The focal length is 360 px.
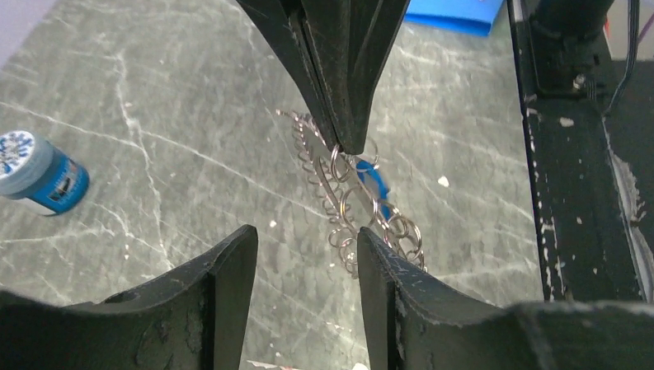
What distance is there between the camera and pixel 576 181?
304 millimetres

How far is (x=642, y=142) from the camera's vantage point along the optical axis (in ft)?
1.017

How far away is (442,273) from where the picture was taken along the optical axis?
0.285 metres

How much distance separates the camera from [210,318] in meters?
0.084

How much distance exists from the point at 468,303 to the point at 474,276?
0.759 ft

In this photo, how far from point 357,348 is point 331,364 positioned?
0.023 m

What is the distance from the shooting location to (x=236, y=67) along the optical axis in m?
0.444

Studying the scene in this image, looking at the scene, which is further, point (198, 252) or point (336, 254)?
point (198, 252)

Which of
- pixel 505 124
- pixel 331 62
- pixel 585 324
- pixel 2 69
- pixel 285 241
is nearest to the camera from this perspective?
pixel 585 324

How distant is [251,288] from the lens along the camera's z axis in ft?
0.437

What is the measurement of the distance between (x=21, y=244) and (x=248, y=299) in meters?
0.370

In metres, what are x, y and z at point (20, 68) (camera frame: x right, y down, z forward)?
(-0.455, -0.172, 0.516)

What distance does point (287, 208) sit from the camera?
33.4 centimetres

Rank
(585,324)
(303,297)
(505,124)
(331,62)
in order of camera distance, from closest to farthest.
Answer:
(585,324)
(331,62)
(303,297)
(505,124)

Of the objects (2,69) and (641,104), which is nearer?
(641,104)

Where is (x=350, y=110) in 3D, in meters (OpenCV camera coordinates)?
(0.010, -0.030, 0.144)

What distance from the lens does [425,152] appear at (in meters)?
0.343

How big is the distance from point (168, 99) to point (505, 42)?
0.397 meters

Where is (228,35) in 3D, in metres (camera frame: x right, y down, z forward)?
(-0.134, -0.201, 0.478)

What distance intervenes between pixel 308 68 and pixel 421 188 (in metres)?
0.218

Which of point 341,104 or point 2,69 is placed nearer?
point 341,104

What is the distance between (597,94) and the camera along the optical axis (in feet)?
1.107

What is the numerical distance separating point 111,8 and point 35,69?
0.150m
